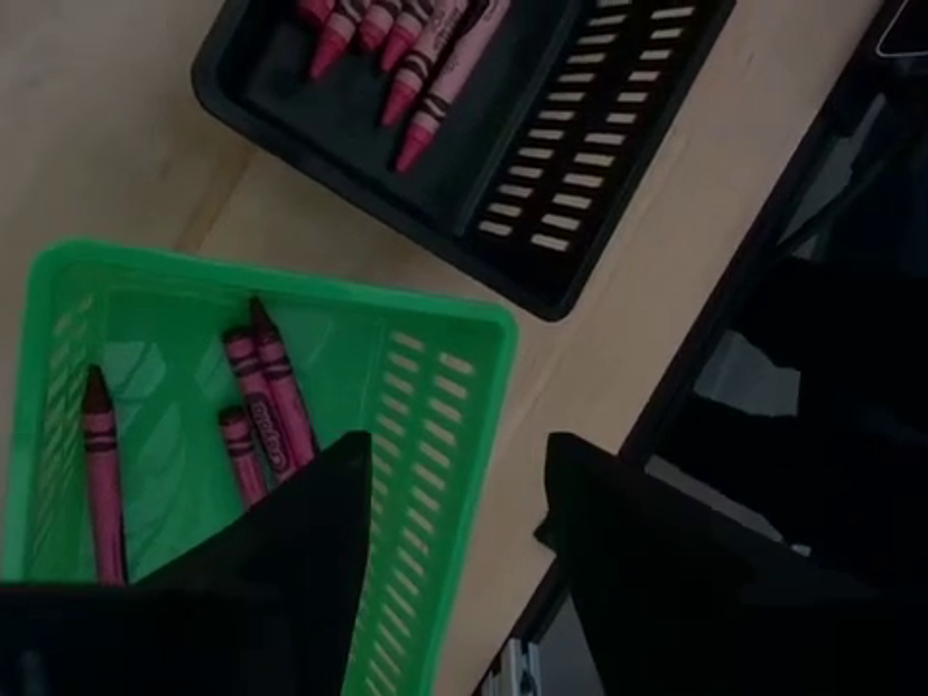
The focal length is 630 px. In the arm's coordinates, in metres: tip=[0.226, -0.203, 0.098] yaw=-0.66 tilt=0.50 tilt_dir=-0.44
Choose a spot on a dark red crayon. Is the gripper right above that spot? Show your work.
Dark red crayon: at (271, 348)
Going straight down, the gripper lands at: (286, 344)
Gap right in the picture ≈ -0.007 m
Gap up in the picture ≈ 0.001 m
Picture right, in the arm's axes = (cos(yaw), sin(yaw)) = (cos(-0.66), sin(-0.66)) = (0.790, -0.613)
Picture up, in the arm's axes = (-sin(yaw), cos(yaw)) = (0.613, 0.790)
Move = gap right × picture right + gap up × picture up = -0.007 × (0.790, -0.613) + 0.001 × (0.613, 0.790) = (-0.005, 0.005) m
New position = tip + move = (0.226, -0.203) + (-0.005, 0.005) = (0.221, -0.198) m
Length of the move = √((-0.005)² + 0.005²) = 0.007 m
Lined up (within 0.02 m)? 0.007 < 0.02, so yes
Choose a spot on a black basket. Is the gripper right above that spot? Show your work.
Black basket: at (511, 196)
Going straight down, the gripper lands at: (286, 344)
Gap right in the picture ≈ 0.070 m
Gap up in the picture ≈ 0.045 m
Picture right, in the arm's axes = (cos(yaw), sin(yaw)) = (cos(-0.66), sin(-0.66)) = (0.790, -0.613)
Picture up, in the arm's axes = (-sin(yaw), cos(yaw)) = (0.613, 0.790)
Move = gap right × picture right + gap up × picture up = 0.070 × (0.790, -0.613) + 0.045 × (0.613, 0.790) = (0.083, -0.007) m
New position = tip + move = (0.226, -0.203) + (0.083, -0.007) = (0.309, -0.210) m
Length of the move = √(0.083² + (-0.007)²) = 0.083 m
Lined up (within 0.02 m)? 0.083 ≥ 0.02, so no
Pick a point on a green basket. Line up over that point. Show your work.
Green basket: at (399, 354)
Going straight down, the gripper lands at: (286, 344)
Gap right in the picture ≈ 0.034 m
Gap up in the picture ≈ -0.005 m
Picture right, in the arm's axes = (cos(yaw), sin(yaw)) = (cos(-0.66), sin(-0.66)) = (0.790, -0.613)
Picture up, in the arm's axes = (-sin(yaw), cos(yaw)) = (0.613, 0.790)
Move = gap right × picture right + gap up × picture up = 0.034 × (0.790, -0.613) + (-0.005) × (0.613, 0.790) = (0.024, -0.025) m
New position = tip + move = (0.226, -0.203) + (0.024, -0.025) = (0.250, -0.228) m
Length of the move = √(0.024² + (-0.025)²) = 0.035 m
Lined up to begin with (within 0.02 m)? 0.035 ≥ 0.02, so no
